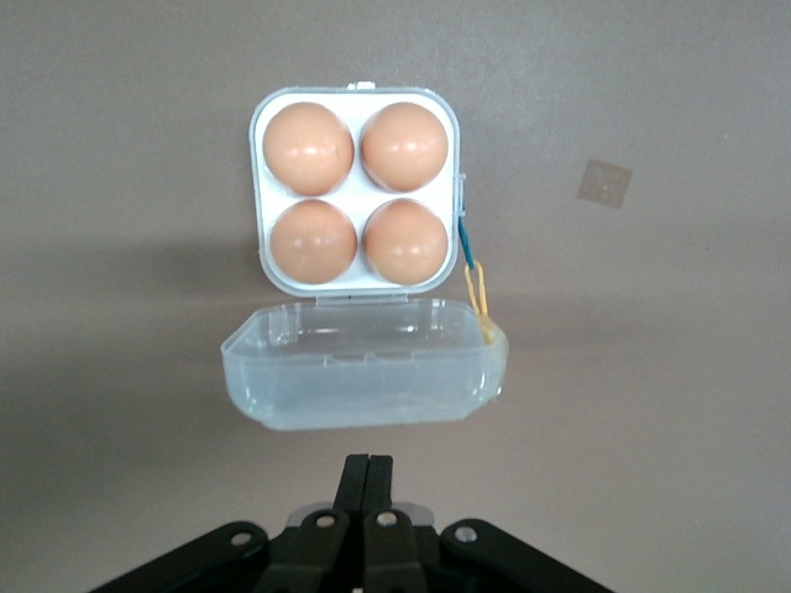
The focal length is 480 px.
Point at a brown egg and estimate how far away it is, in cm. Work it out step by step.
Pixel: (307, 146)
Opposite edges: (275, 116), (341, 182)
Apparent span = √((341 - 275)² + (182 - 116)²) = 93 px
True span ≈ 4.3 cm
Depth = focal length × true span / apparent span = 480 × 4.3 / 93 = 22.2 cm
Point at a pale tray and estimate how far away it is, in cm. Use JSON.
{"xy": [356, 281], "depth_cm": 24.1}
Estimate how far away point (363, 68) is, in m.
0.254
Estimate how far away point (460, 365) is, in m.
0.167
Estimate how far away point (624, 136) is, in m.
0.278
